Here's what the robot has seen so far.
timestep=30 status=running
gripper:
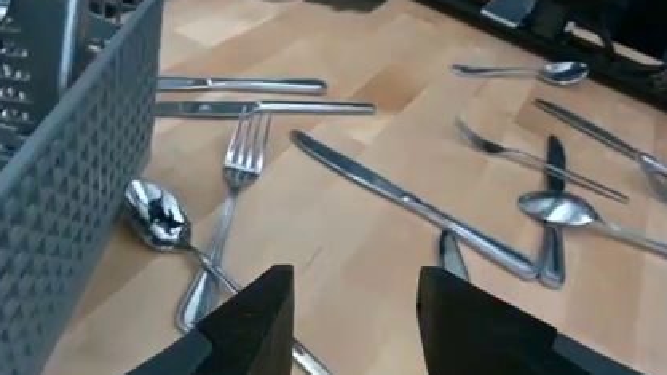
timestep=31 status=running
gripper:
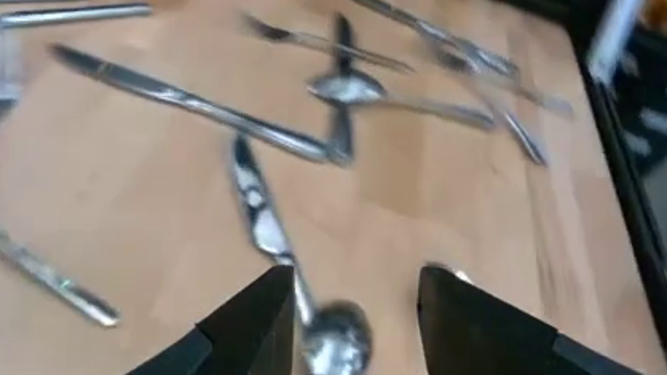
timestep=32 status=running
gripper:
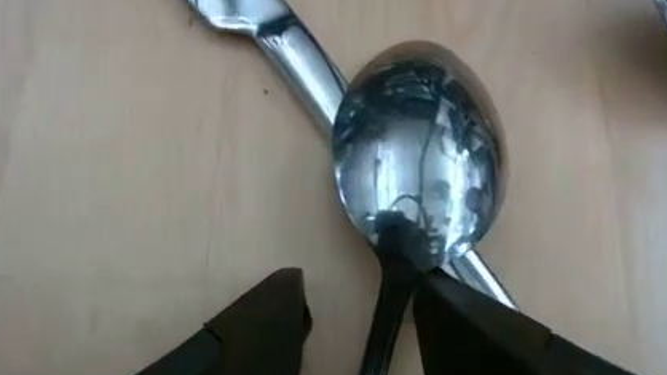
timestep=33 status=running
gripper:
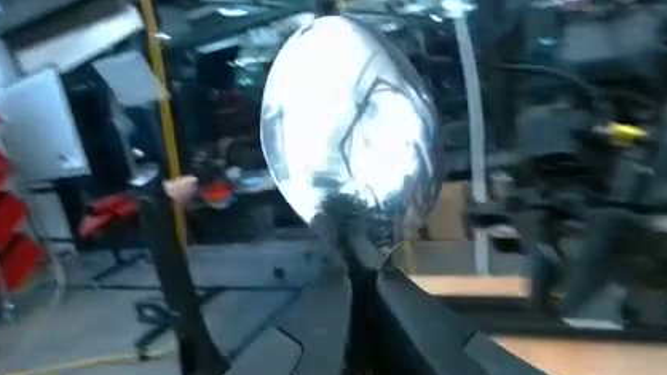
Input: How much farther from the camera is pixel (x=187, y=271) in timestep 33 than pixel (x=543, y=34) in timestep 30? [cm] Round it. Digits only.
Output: 157
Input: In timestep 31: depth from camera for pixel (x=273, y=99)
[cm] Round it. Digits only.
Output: 41
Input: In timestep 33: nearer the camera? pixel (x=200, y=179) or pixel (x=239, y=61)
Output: pixel (x=200, y=179)
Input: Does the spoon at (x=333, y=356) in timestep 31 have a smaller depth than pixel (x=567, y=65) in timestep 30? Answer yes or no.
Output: Yes.
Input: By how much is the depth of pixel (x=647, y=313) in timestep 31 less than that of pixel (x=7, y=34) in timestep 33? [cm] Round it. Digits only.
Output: 347
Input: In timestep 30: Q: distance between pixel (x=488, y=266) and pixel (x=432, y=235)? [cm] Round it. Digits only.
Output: 4
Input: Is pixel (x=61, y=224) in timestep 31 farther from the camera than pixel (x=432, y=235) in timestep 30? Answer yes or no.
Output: No.
